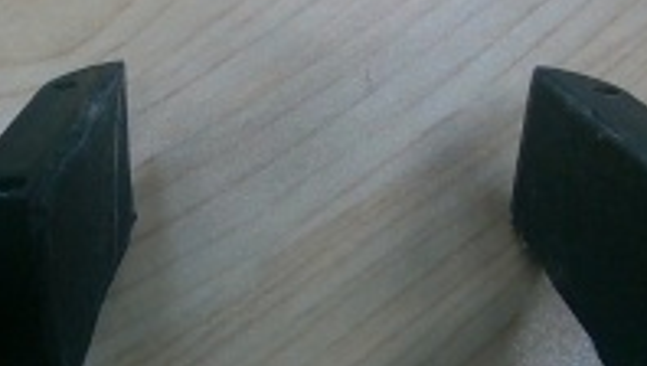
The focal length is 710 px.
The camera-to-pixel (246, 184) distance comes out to 11.1 cm.
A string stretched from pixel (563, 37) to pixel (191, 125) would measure 6.6 cm.
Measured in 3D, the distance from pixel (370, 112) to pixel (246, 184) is 2.4 cm.
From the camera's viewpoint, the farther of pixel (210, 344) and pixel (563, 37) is pixel (563, 37).
